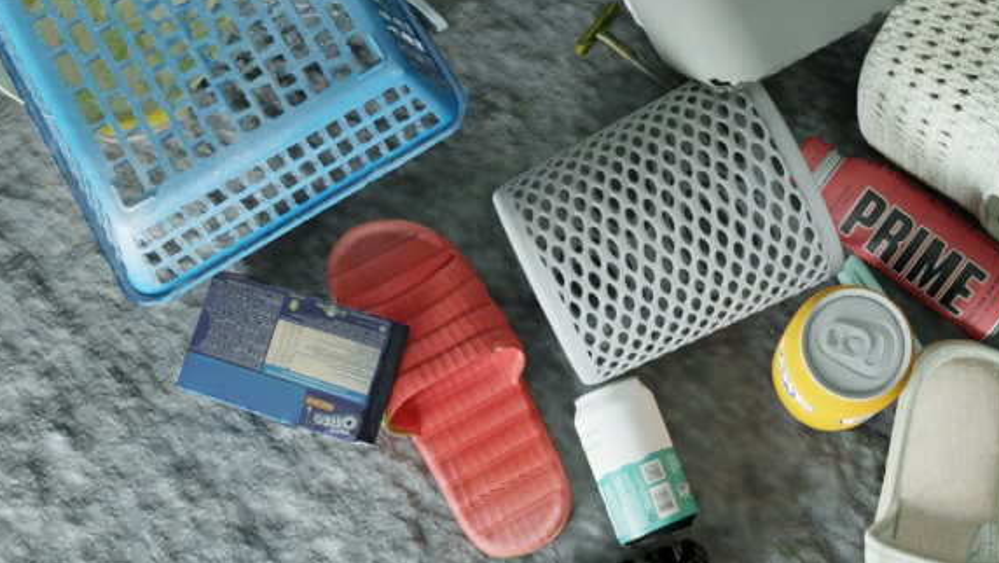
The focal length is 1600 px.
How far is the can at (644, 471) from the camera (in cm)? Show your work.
Opposite edges: (604, 384), (663, 537)
True size across the view ≈ 10.7 cm
Apparent size = sqrt((663 - 604)^2 + (537 - 384)^2) = 164 px
Depth = focal length * true size / apparent size = 1600 * 10.7 / 164 = 104.4 cm
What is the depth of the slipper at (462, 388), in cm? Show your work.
Opposite edges: (384, 220), (520, 557)
True size across the view ≈ 24.0 cm
Apparent size = sqrt((520 - 384)^2 + (557 - 220)^2) = 363 px
Depth = focal length * true size / apparent size = 1600 * 24.0 / 363 = 105.8 cm
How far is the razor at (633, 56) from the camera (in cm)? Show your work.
Opposite edges: (599, 10), (671, 91)
True size across the view ≈ 7.7 cm
Apparent size = sqrt((671 - 599)^2 + (91 - 10)^2) = 108 px
Depth = focal length * true size / apparent size = 1600 * 7.7 / 108 = 114.1 cm
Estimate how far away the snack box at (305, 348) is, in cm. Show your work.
Opposite edges: (194, 329), (392, 388)
True size across the view ≈ 13.5 cm
Apparent size = sqrt((392 - 194)^2 + (388 - 329)^2) = 207 px
Depth = focal length * true size / apparent size = 1600 * 13.5 / 207 = 104.3 cm
